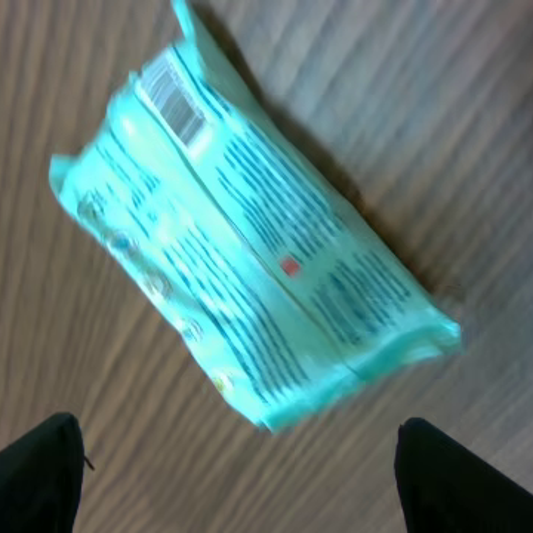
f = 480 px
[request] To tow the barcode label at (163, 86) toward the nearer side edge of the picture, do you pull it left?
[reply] yes
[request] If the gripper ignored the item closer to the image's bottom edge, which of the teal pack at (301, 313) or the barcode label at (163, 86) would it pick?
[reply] the barcode label
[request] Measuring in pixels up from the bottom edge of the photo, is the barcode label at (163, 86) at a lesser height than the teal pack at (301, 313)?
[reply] no
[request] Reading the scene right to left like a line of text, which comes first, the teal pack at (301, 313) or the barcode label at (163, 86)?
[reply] the teal pack
